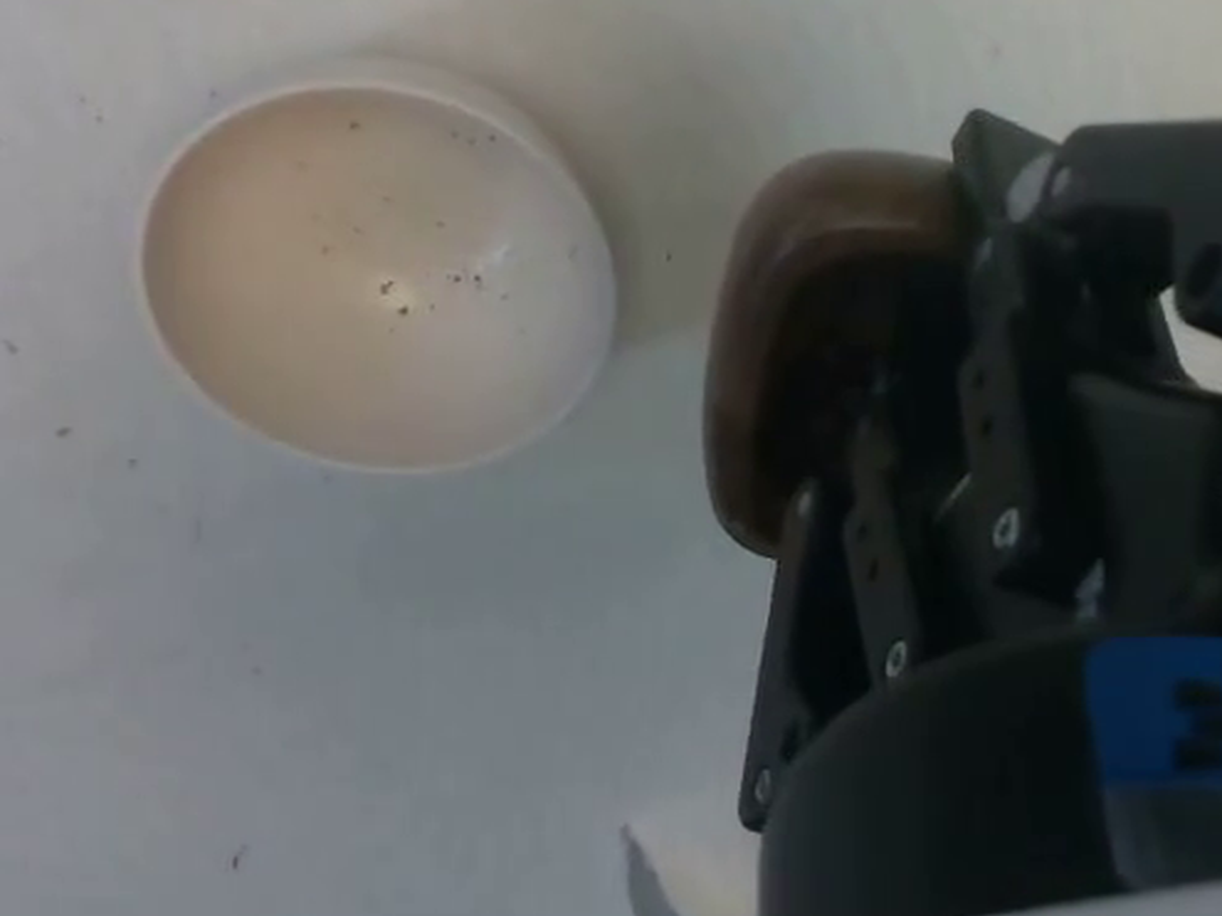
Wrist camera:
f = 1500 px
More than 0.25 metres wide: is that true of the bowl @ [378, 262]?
No.
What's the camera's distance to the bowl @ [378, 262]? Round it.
Approx. 17 inches.
